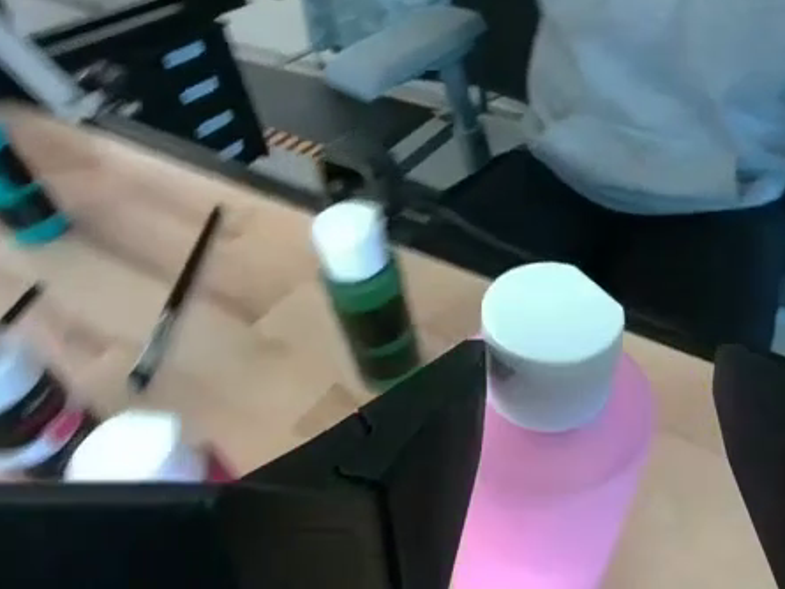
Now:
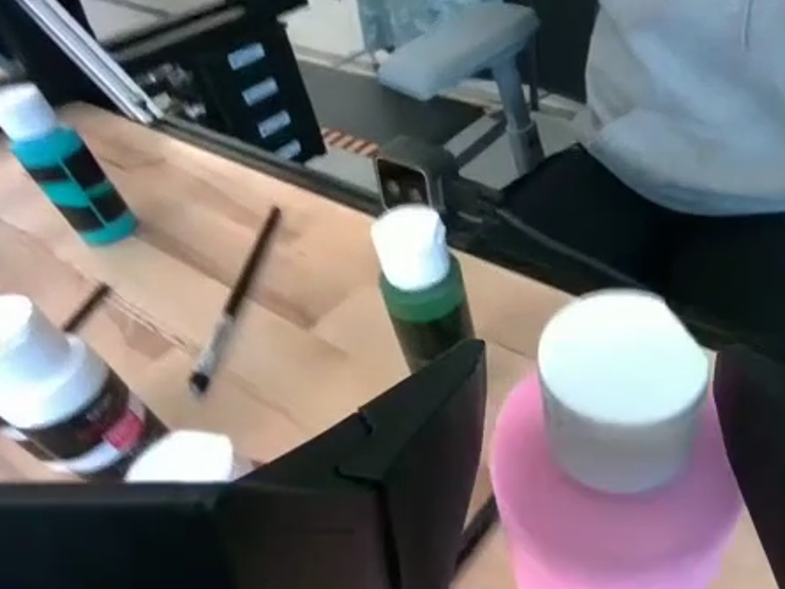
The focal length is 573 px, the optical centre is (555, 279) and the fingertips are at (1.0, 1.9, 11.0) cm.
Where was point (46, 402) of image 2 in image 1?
out of view
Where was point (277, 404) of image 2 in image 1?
[221, 397]
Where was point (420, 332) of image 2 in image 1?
[361, 323]
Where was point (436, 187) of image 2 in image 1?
[380, 186]
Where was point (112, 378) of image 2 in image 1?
[48, 375]
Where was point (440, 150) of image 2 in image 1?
[385, 151]
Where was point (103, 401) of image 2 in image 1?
[39, 397]
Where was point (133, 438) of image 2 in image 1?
[72, 432]
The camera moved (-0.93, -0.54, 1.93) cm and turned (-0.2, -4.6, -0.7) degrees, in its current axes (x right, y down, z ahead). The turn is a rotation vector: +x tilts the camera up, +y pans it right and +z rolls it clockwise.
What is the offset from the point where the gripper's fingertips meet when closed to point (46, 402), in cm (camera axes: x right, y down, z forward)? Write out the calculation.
Same point in image 1: out of view, so can't triangulate
Depth ≈ 20.3 cm
Right of the camera ≈ -18.3 cm
Down from the camera ≈ 4.4 cm
From the fingertips = (right, down, depth) − fingertips = (-18.3, 4.4, 20.3) − (1.0, 1.9, 11.0) = (-19.3, 2.5, 9.3) cm
Between the fingers? no
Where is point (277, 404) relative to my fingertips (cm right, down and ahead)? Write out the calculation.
Same point in image 1: (221, 397)
Lens distortion: small
Corrected for the turn = (221, 397) rotated by (0.2, 4.6, 0.7) degrees = (279, 386)
Disparity in y = 386 − 404 = -18 px
Pixels from centre = 386 − 279 = 107 px
Depth = (focal length × move down − pixels from centre × move ahead) / disparity = (573 × (-0.54) − 107 × 1.93) / (-18) = (-309.42 − 206.51) / (-18) = -515.93 / (-18) = 28.7 cm
Right of the camera = (x − centre x) × depth / focal length = (277 − 555) × 28.7 / 573 = -13.9 cm
Down from the camera = (y − centre y) × depth / focal length = (404 − 279) × 28.7 / 573 = 6.3 cm
From the fingertips = (right, down, depth) − fingertips = (-13.9, 6.3, 28.7) − (1.0, 1.9, 11.0) = (-14.9, 4.4, 17.7) cm
Between the fingers? no
